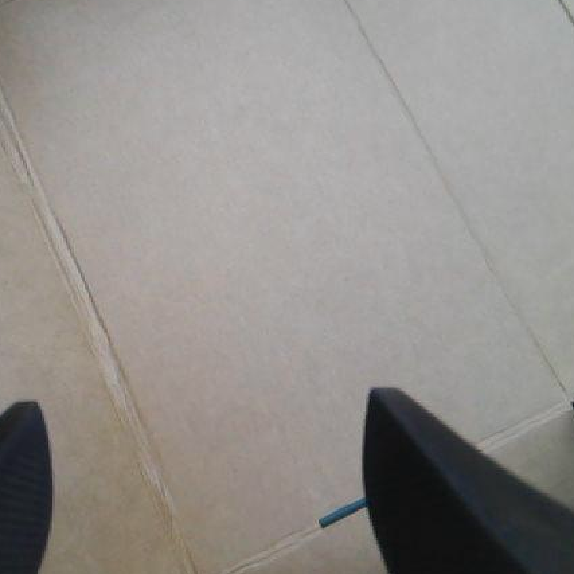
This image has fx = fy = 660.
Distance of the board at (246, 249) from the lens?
303 mm
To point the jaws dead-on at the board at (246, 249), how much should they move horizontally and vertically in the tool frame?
right: 21 mm and down: 27 mm
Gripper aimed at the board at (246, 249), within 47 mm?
yes
